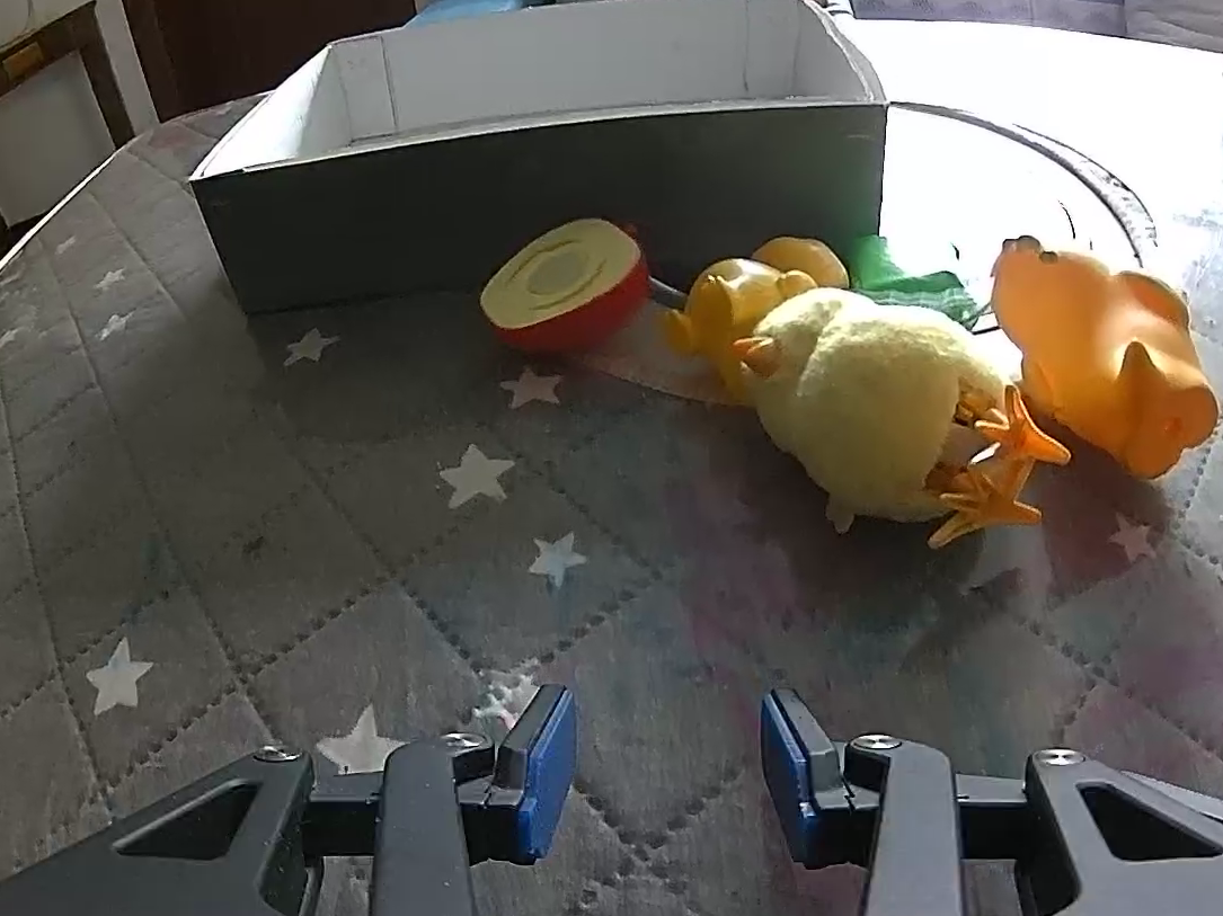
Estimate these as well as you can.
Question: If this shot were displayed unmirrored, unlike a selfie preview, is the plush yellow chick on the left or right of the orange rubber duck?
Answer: left

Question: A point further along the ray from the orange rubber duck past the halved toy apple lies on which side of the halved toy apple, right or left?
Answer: left

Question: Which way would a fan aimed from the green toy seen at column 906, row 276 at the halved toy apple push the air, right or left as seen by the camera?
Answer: left

